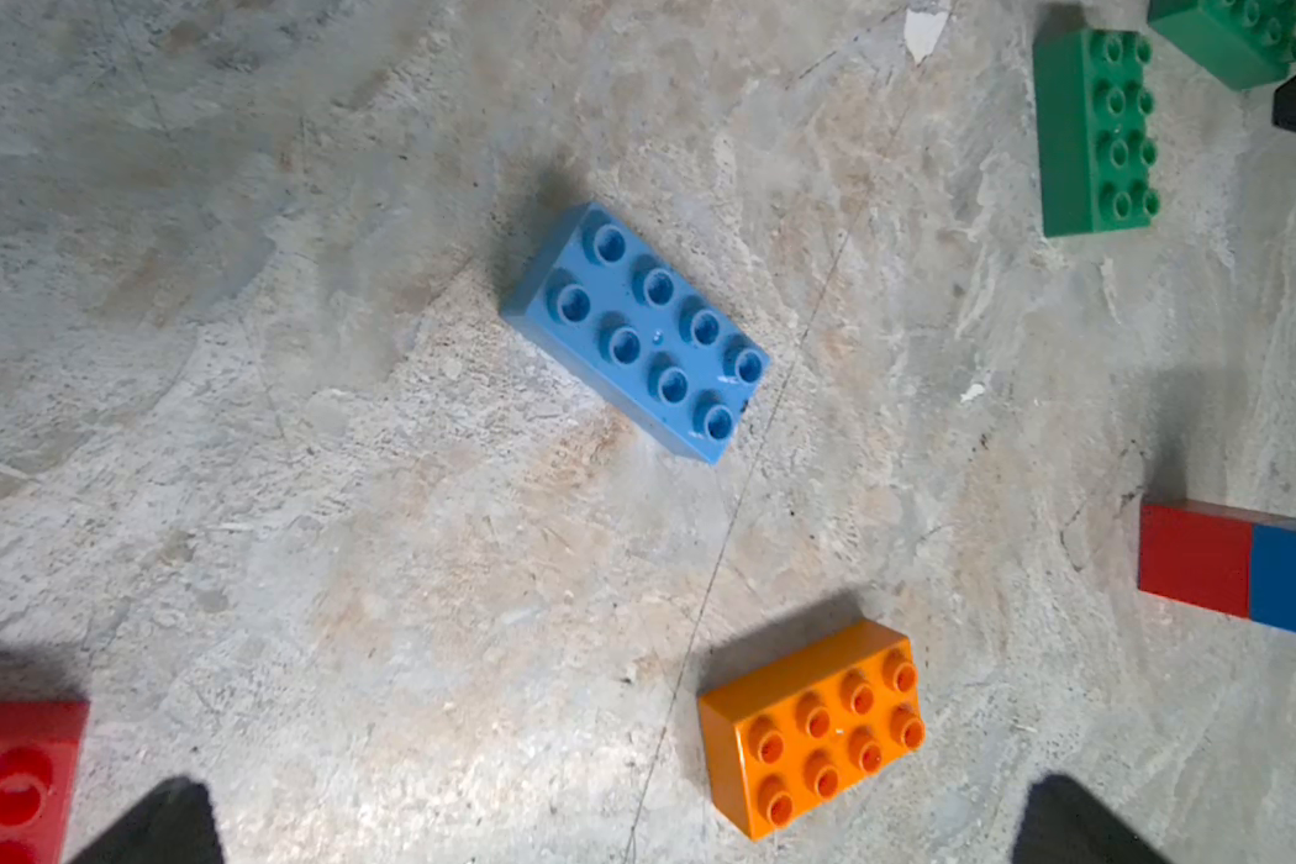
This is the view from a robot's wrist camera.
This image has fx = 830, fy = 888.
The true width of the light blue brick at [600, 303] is 3.3 cm.
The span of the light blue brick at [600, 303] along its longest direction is 6.5 cm.
